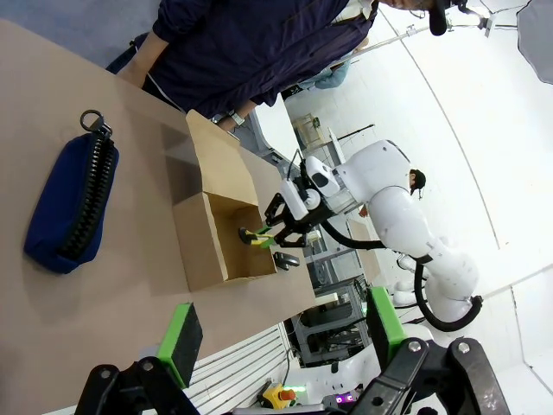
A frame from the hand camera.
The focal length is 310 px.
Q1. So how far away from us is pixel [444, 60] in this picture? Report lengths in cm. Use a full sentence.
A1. The distance from the camera to pixel [444, 60] is 369.3 cm.

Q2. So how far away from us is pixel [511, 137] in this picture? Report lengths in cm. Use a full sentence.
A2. The distance from the camera to pixel [511, 137] is 323.0 cm.

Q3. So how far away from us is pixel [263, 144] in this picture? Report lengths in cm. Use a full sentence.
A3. The distance from the camera to pixel [263, 144] is 135.6 cm.

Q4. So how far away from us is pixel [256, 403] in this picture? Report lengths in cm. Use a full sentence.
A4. The distance from the camera to pixel [256, 403] is 83.0 cm.

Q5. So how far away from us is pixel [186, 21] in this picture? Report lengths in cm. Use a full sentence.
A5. The distance from the camera to pixel [186, 21] is 61.2 cm.

